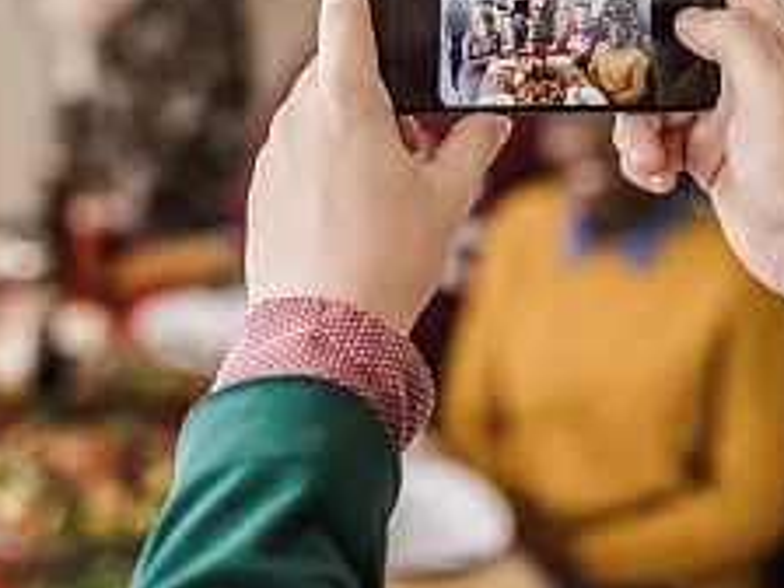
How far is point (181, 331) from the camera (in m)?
2.574
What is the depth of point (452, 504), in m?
1.922
